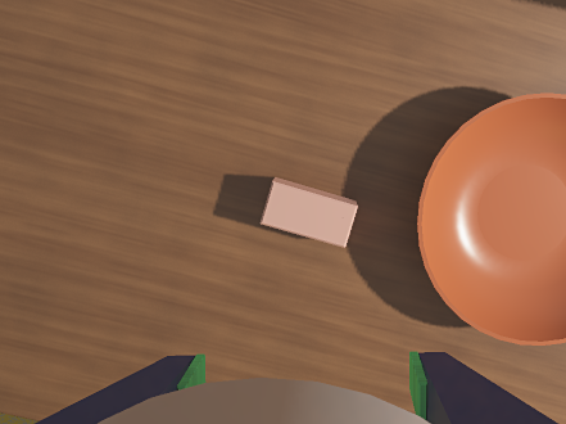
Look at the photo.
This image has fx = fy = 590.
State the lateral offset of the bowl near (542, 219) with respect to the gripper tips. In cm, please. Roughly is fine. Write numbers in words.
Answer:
Right by sixteen centimetres
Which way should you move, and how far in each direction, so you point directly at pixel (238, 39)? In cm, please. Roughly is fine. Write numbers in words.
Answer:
Left by seven centimetres / up by thirteen centimetres
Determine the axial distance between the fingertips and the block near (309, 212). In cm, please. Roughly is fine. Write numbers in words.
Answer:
Twenty-five centimetres
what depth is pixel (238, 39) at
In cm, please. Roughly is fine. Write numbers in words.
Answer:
Forty-two centimetres
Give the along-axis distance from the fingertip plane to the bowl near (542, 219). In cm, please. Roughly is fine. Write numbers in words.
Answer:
Twenty-eight centimetres
